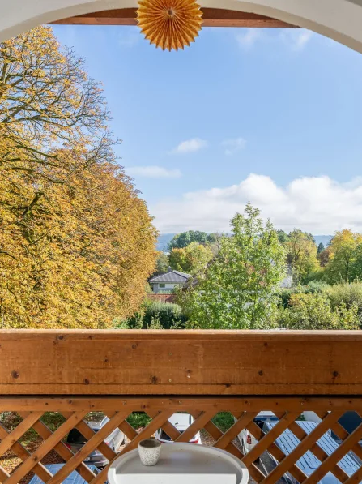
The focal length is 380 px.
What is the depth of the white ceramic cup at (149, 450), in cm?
110.4
